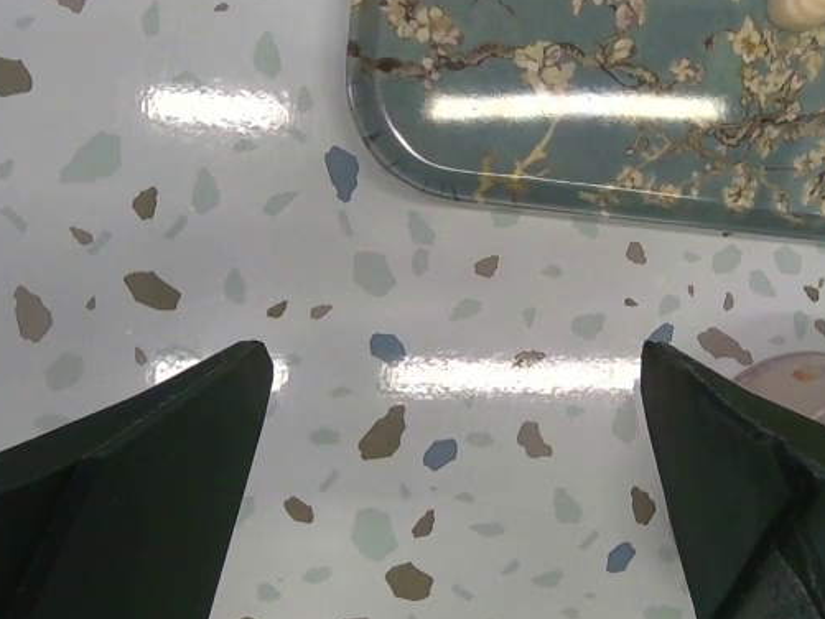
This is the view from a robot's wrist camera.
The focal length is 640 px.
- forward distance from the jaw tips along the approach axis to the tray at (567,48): 0.154 metres
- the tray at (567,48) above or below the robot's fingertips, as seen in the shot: above
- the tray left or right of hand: right
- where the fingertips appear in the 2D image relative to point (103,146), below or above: below
